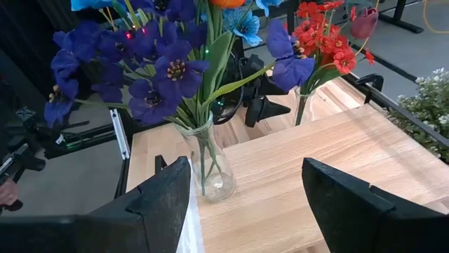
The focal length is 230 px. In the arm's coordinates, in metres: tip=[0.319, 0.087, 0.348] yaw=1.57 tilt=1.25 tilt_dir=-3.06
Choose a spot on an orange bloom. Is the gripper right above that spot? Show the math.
Orange bloom: at (345, 56)
Spot straight below the gripper: below the image
Offset right in the image ≈ 0.165 m
Offset up in the image ≈ 0.300 m
Image right, in the arm's axes = (cos(yaw), sin(yaw)) = (cos(1.57), sin(1.57)) = (0.001, 1.000)
Image up, in the arm's axes = (-sin(yaw), cos(yaw)) = (-1.000, 0.001)
Move = offset right · image right + offset up · image up = 0.165 · (0.001, 1.000) + 0.300 · (-1.000, 0.001) = (-0.300, 0.165) m
New position = tip + move = (0.319, 0.087) + (-0.300, 0.165) = (0.019, 0.252) m
Distance to move = √((-0.300)² + 0.165²) = 0.342 m
Lined up (within 0.02 m)? 0.342 ≥ 0.02, so no
